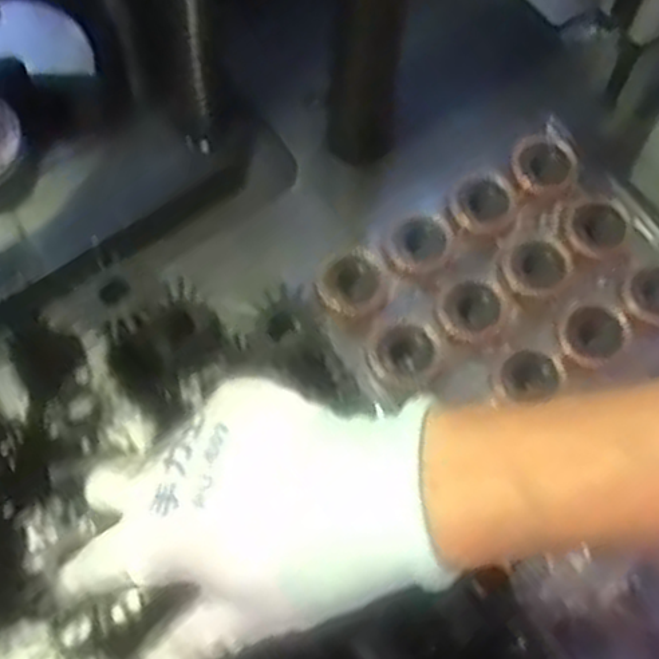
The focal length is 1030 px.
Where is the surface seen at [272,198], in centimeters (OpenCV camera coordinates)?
(-3.2, -7.5, 58.3)

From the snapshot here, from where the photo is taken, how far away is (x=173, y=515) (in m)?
0.35

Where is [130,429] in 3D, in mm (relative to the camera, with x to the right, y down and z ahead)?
(-100, 50, 523)

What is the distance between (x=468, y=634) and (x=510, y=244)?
0.20 metres

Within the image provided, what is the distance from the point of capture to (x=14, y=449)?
0.51 meters

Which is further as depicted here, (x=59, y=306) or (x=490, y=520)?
(x=59, y=306)

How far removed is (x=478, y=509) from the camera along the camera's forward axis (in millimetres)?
338

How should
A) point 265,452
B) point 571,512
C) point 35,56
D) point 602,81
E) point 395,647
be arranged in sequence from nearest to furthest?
point 571,512 < point 265,452 < point 395,647 < point 35,56 < point 602,81

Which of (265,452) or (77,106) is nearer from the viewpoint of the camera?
(265,452)

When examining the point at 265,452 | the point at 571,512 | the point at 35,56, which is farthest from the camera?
the point at 35,56

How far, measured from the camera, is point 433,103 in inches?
24.14

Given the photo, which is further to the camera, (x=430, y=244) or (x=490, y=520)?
(x=430, y=244)

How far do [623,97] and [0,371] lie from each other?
0.39 meters

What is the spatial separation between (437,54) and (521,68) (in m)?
0.06

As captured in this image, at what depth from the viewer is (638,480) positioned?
32.8 cm

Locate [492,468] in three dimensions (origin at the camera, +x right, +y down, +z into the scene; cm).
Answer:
(5.3, 4.5, 34.0)

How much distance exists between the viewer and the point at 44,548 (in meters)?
0.48

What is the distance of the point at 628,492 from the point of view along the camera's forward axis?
0.33 meters

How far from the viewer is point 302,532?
35.0cm

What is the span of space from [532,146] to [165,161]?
20.3 cm

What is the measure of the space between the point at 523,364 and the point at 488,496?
0.19 metres

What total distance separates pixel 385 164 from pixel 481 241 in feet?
0.28

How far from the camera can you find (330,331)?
20.68 inches
